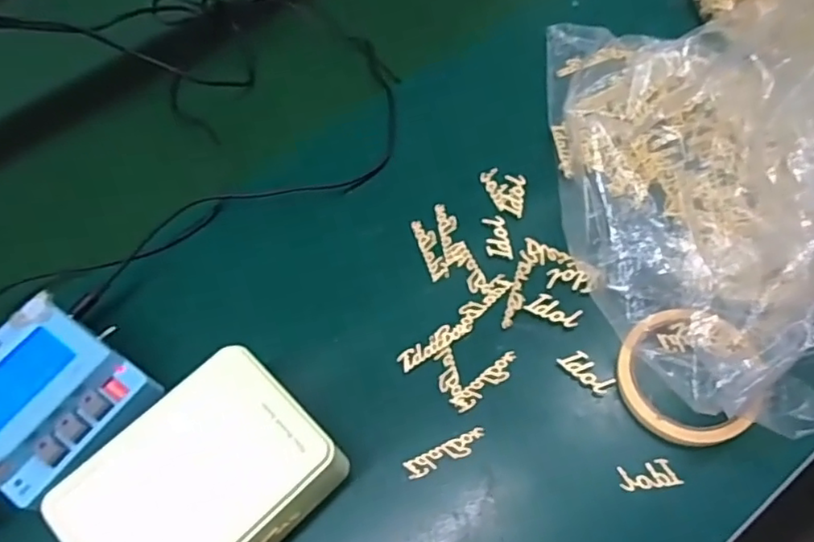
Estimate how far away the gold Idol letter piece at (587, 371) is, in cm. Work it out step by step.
Edges: (567, 356), (609, 392)
Physical span ≈ 3.8 cm
Span in the image = √((609 - 567)² + (392 - 356)²) = 55 px
Focal length ≈ 610 px
Depth = focal length · physical span / span in the image = 610 · 3.8 / 55 = 42.1 cm
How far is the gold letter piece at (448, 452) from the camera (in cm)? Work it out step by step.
Edges: (405, 471), (484, 433)
Physical span ≈ 5.8 cm
Span in the image = √((484 - 405)² + (471 - 433)²) = 88 px
Depth = focal length · physical span / span in the image = 610 · 5.8 / 88 = 40.2 cm
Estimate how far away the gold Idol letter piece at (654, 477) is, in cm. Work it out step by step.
Edges: (619, 486), (680, 477)
Physical span ≈ 3.9 cm
Span in the image = √((680 - 619)² + (486 - 477)²) = 62 px
Depth = focal length · physical span / span in the image = 610 · 3.9 / 62 = 38.4 cm
